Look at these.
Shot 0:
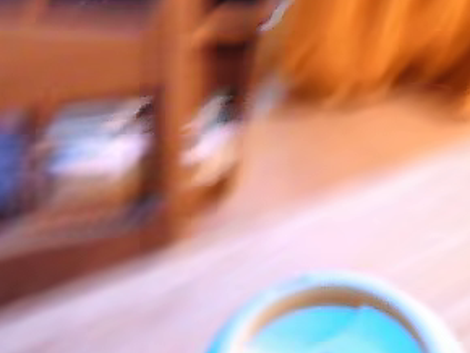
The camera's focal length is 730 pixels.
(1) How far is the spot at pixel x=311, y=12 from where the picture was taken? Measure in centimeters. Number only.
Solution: 166
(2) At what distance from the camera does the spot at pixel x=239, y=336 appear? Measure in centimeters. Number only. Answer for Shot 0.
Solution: 9
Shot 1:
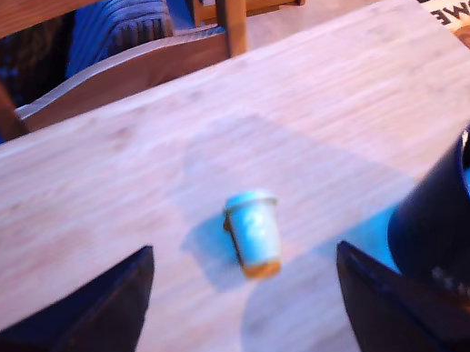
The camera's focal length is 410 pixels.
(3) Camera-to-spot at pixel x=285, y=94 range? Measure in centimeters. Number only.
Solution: 33
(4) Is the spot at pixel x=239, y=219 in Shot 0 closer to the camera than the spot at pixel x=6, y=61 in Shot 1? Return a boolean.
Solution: false
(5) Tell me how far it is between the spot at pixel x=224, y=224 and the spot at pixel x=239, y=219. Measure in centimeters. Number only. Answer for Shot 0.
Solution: 4
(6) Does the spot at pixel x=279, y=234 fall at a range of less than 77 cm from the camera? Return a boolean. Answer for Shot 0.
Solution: true
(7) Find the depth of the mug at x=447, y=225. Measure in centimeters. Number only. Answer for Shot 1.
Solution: 21
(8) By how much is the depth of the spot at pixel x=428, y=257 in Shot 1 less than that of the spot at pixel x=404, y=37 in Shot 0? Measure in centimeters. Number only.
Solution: 165
